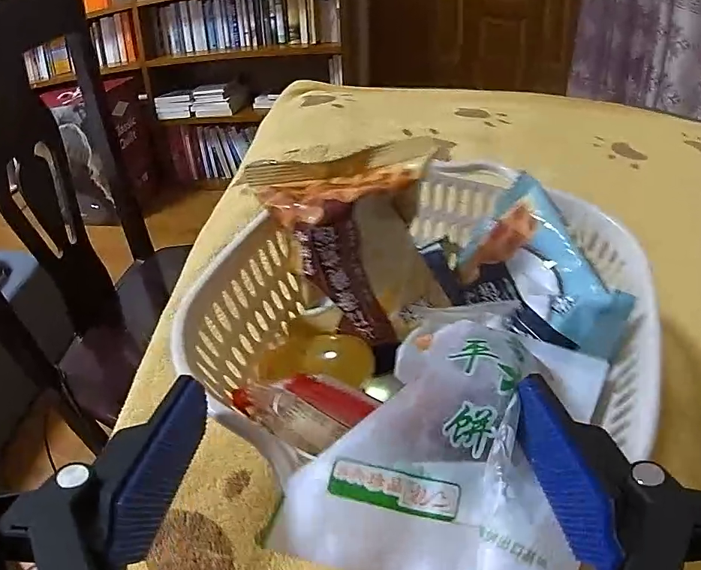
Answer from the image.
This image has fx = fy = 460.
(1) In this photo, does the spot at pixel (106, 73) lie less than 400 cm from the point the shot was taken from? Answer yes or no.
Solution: Yes
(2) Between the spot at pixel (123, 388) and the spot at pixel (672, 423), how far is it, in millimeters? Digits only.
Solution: 621
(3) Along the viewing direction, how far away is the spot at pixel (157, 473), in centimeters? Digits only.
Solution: 8.2
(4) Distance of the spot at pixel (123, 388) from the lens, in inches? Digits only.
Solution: 22.7
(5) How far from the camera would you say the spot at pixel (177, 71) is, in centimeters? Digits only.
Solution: 167.8
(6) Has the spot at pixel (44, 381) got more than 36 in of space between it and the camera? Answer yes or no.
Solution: No
